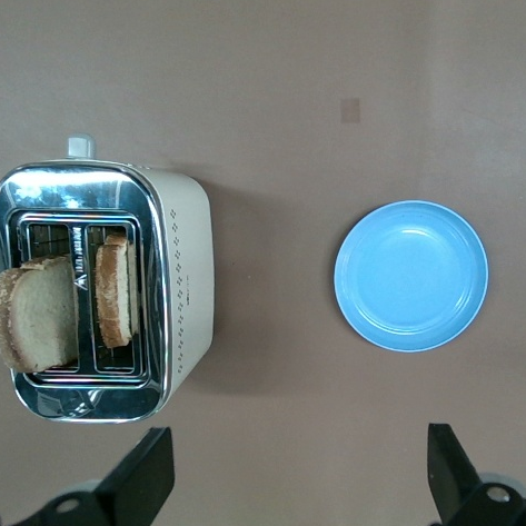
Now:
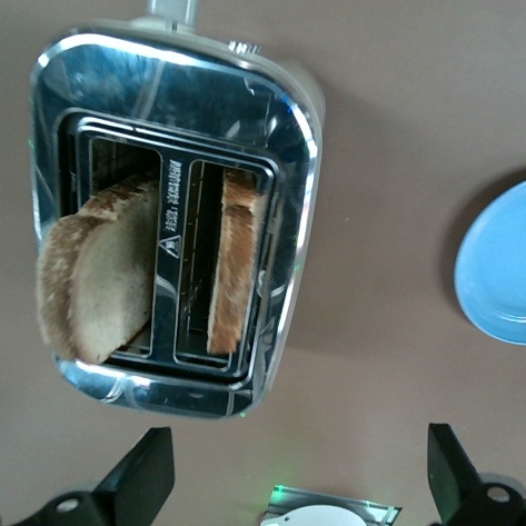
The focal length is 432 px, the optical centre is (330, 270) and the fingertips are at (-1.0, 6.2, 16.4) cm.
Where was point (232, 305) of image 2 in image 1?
[107, 300]
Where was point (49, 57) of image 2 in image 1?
[3, 184]
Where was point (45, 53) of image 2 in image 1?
[1, 184]
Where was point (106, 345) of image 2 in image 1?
[43, 358]
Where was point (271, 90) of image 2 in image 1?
[123, 177]
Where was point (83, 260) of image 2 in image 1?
[18, 290]
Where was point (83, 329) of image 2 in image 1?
[22, 339]
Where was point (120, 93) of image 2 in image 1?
[40, 195]
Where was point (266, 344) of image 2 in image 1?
[156, 345]
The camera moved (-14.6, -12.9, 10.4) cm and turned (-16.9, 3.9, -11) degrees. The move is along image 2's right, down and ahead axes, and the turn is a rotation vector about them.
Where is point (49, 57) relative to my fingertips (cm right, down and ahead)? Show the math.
In image 1: (3, 184)
Lens distortion: small
Corrected for the turn = (3, 184) rotated by (16.9, -3.9, 11) degrees = (-57, -52)
Shift in y = -52 − 57 = -109 px
Pixels from centre = -52 − 270 = -322 px
Depth = (focal length × move down − pixels from centre × move ahead) ÷ shift = (432 × (-12.9) − (-322) × 10.4) ÷ (-109) = (-5572.8 − (-3348.8)) ÷ (-109) = -2224 ÷ (-109) = 20.4 cm
Right of the camera ≈ -13.4 cm
Down from the camera ≈ -10.2 cm
Offset = (right, down, depth) − fingertips = (-13.4, -10.2, 20.4) − (-1.0, 6.2, 16.4) = (-12.4, -16.4, 4.0) cm
If I closed now, would that point be between the fingertips? no
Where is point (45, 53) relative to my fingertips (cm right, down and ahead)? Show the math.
In image 1: (1, 184)
Lens distortion: small
Corrected for the turn = (1, 184) rotated by (16.9, -3.9, 11) degrees = (-60, -53)
Shift in y = -53 − 53 = -106 px
Pixels from centre = -53 − 270 = -323 px
Depth = (focal length × move down − pixels from centre × move ahead) ÷ shift = (432 × (-12.9) − (-323) × 10.4) ÷ (-106) = (-5572.8 − (-3359.2)) ÷ (-106) = -2213.6 ÷ (-106) = 20.9 cm
Right of the camera ≈ -14.0 cm
Down from the camera ≈ -10.7 cm
Offset = (right, down, depth) − fingertips = (-14.0, -10.7, 20.9) − (-1.0, 6.2, 16.4) = (-13.0, -16.9, 4.5) cm
If I closed now, would that point be between the fingertips? no
